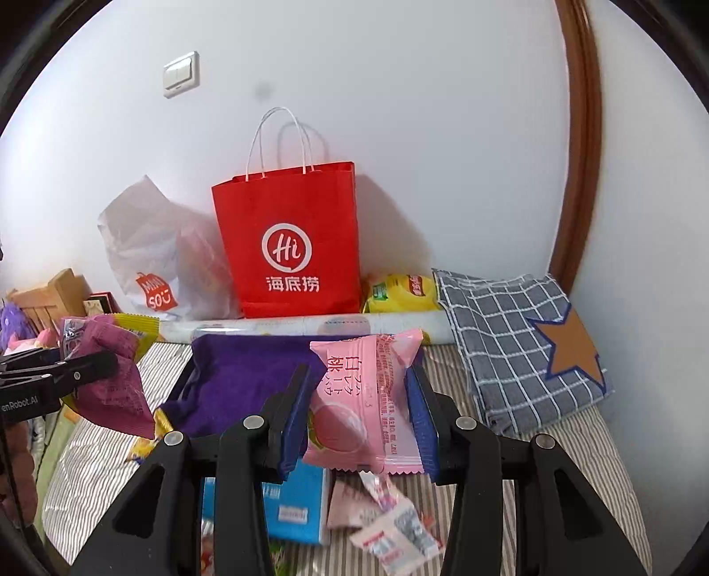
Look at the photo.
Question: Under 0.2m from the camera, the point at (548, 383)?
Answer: No.

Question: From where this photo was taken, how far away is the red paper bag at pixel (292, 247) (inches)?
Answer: 16.3in.

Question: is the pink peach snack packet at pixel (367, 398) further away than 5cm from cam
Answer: Yes.

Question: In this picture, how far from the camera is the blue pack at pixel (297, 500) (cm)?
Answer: 19.0cm.

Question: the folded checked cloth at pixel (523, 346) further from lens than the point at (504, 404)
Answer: Yes.

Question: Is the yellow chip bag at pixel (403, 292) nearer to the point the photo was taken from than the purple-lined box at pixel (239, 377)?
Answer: No.

